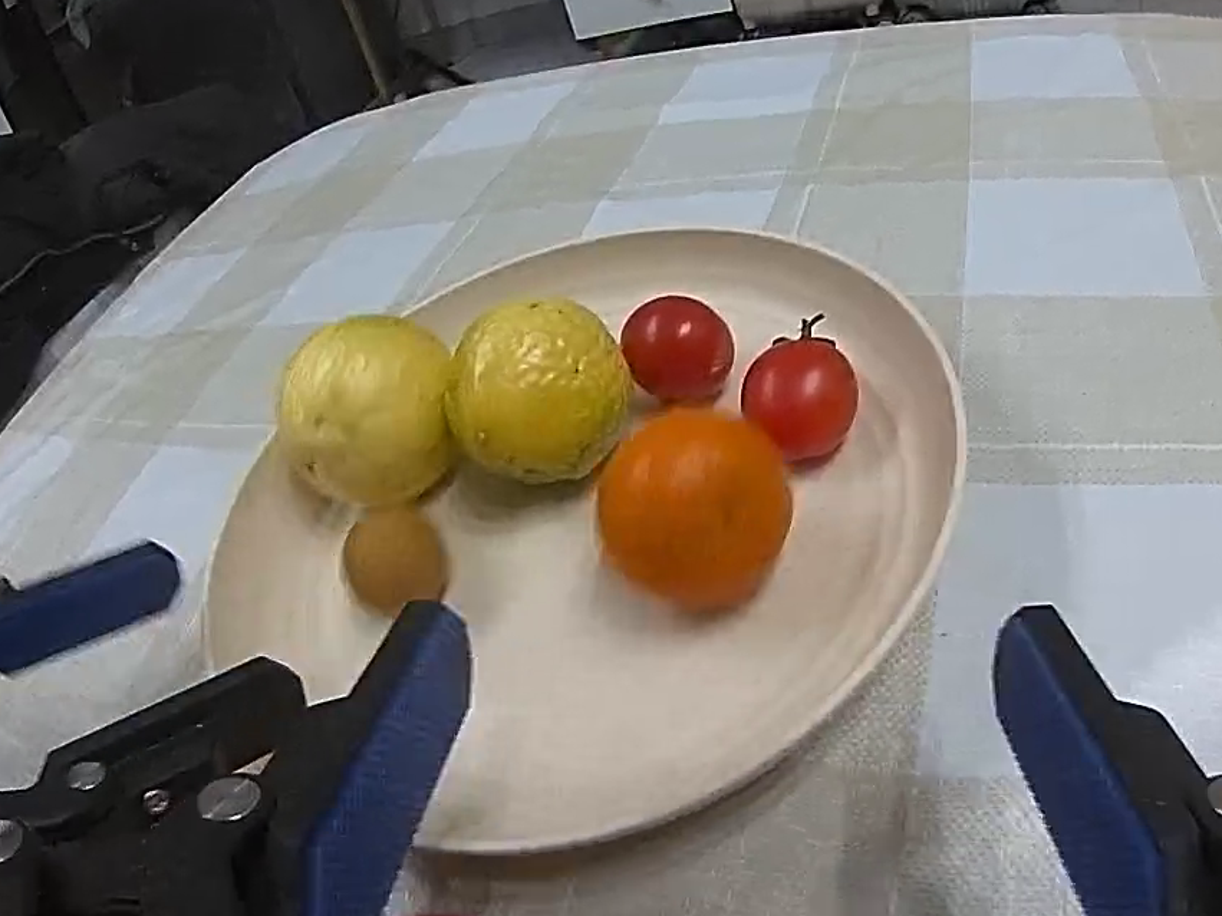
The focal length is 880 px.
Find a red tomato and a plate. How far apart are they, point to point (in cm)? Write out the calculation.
Red tomato: at (799, 388), depth ~ 21.4 cm
Plate: at (615, 712), depth ~ 18.6 cm
Difference across the image ~ 8.4 cm
Depth difference = 21.4 - 18.6 = 2.8 cm
Distance = sqrt(difference across the image**2 + depth difference**2) = sqrt(8.4**2 + 2.8**2) = 8.9 cm
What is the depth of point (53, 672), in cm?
22.8
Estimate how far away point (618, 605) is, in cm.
20.9
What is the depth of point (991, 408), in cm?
23.3
